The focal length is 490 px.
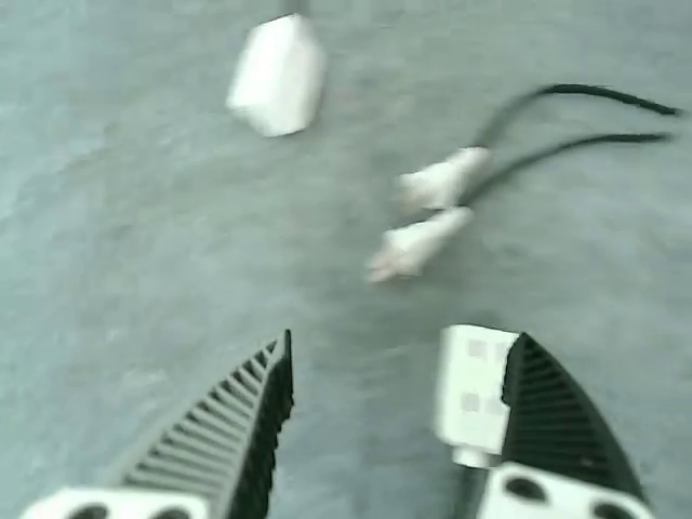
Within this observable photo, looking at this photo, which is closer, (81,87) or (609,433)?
(609,433)

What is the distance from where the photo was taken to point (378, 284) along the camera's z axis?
8.47 inches

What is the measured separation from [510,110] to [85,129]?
0.20 m

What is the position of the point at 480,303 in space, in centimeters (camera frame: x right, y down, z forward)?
(6.3, 2.1, 21.5)

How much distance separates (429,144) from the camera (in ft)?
0.76

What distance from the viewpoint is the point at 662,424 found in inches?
8.19

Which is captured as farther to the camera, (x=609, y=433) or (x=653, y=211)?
(x=653, y=211)

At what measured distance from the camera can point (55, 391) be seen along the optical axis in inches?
7.97

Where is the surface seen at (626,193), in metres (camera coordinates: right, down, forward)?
(0.134, -0.028, 0.228)

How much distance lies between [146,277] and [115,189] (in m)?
0.04

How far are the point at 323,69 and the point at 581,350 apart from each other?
17.4cm

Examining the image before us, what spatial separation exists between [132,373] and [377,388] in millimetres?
102

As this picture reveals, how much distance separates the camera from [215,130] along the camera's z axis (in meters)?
0.23

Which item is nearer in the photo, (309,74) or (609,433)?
(609,433)

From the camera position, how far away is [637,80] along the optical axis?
0.788 feet

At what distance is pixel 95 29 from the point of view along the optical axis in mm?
242

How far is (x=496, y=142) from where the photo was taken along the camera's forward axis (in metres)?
0.23

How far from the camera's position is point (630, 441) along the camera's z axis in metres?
0.21

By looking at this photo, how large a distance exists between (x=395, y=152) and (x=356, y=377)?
10.3 cm

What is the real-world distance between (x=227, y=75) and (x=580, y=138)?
0.17 metres

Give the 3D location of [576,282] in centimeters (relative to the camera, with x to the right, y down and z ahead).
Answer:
(10.7, 1.3, 21.8)
